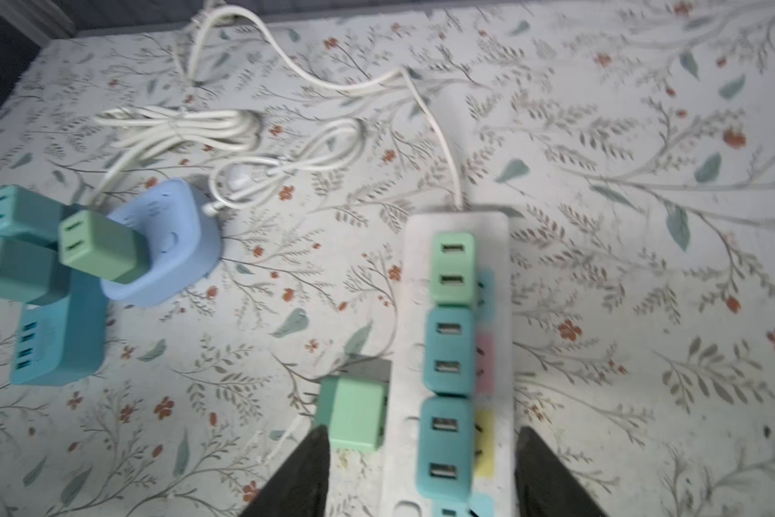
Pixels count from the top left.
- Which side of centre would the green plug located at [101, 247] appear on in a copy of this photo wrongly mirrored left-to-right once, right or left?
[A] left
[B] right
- B
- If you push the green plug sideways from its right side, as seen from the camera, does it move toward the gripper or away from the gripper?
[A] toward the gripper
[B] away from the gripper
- B
